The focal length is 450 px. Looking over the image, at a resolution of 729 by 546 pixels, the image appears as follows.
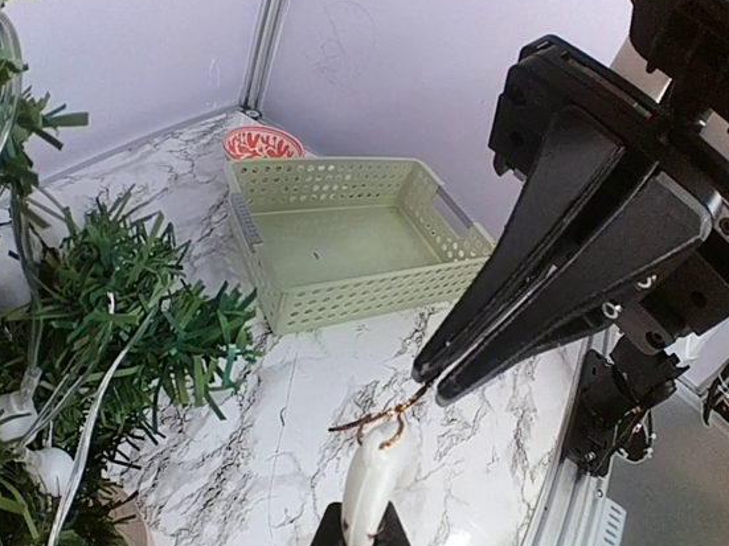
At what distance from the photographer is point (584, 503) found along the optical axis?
409mm

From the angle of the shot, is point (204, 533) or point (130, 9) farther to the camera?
point (130, 9)

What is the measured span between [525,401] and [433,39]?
527 millimetres

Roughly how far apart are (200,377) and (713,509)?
2.361ft

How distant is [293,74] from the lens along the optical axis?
761mm

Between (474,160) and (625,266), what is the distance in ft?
2.030

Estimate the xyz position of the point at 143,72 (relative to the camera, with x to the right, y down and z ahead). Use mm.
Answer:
(-328, -303, 566)

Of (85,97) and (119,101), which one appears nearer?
(85,97)

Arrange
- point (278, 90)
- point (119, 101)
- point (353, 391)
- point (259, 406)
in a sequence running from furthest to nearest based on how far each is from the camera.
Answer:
1. point (278, 90)
2. point (119, 101)
3. point (353, 391)
4. point (259, 406)

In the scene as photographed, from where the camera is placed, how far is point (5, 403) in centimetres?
8.7

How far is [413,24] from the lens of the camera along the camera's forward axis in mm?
613

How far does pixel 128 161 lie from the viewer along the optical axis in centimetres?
56.7

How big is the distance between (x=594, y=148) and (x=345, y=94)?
69.3 cm

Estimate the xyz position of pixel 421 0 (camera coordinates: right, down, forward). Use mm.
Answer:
(87, -412, 587)

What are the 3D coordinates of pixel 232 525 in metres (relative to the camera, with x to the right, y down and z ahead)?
(-0.104, 0.198, 0.302)

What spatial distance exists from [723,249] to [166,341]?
0.158m

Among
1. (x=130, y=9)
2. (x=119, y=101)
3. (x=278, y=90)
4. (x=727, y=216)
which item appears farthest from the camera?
(x=278, y=90)

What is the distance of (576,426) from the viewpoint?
473mm

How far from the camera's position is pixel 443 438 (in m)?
0.421

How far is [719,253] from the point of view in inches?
4.02

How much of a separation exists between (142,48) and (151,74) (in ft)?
0.172

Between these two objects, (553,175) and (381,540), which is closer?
(381,540)

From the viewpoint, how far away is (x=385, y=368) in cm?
46.2
